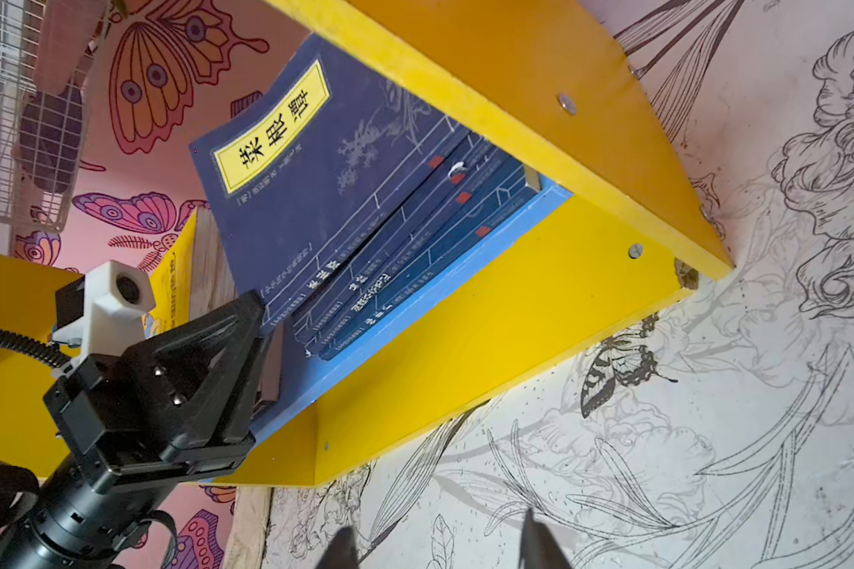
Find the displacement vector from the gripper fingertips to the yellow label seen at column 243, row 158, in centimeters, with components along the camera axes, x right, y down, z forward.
(-12.0, -12.4, 19.9)
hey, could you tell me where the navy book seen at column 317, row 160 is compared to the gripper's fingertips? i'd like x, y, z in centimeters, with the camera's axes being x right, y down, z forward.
(-6.4, -11.4, 16.3)
